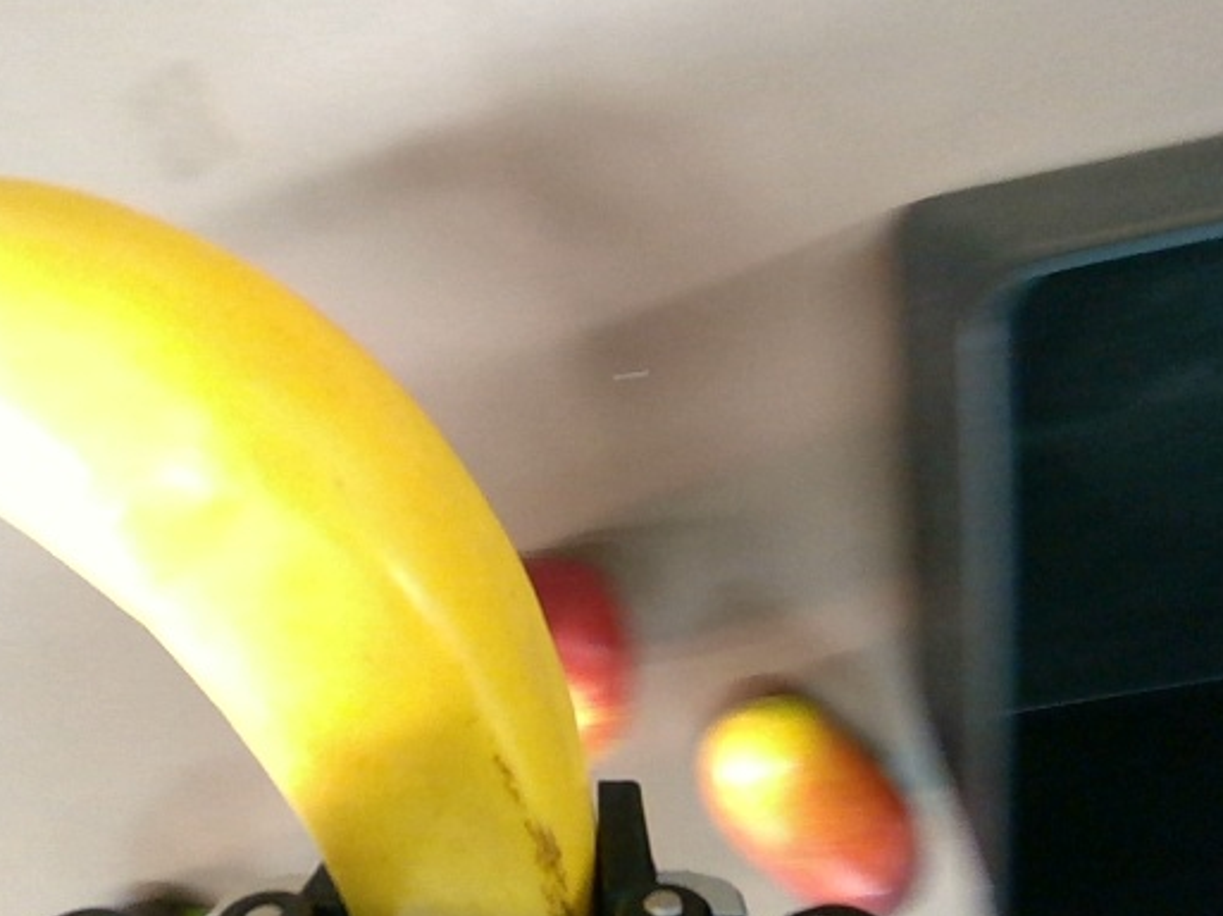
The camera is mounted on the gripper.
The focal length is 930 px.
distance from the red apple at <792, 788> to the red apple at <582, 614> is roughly 4.5 inches
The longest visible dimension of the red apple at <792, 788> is 3.8 inches.
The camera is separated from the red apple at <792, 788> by 13.6 inches.
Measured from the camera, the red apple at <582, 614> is 12.1 inches away.
